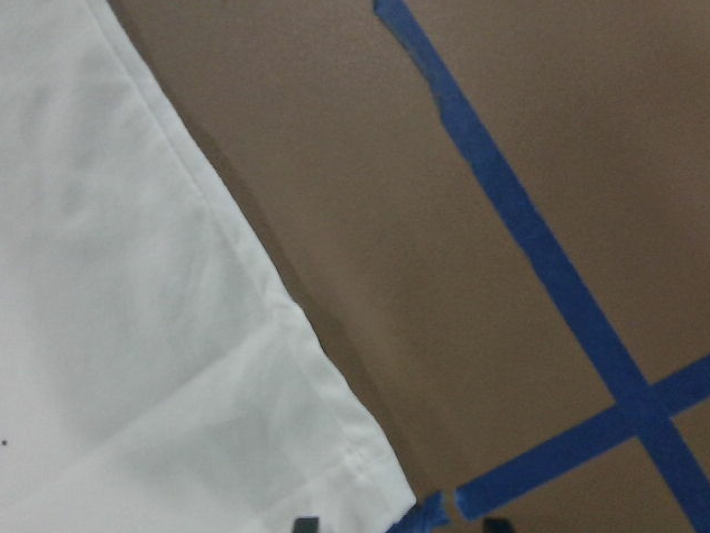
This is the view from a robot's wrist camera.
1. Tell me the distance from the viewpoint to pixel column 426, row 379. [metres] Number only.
0.156
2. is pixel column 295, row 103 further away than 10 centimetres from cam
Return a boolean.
True
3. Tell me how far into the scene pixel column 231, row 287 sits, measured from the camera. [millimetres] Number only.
166
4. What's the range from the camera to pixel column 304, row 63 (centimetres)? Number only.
16.6
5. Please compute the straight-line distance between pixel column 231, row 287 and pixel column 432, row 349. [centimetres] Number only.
6.6
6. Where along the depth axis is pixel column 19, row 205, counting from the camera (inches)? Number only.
7.1
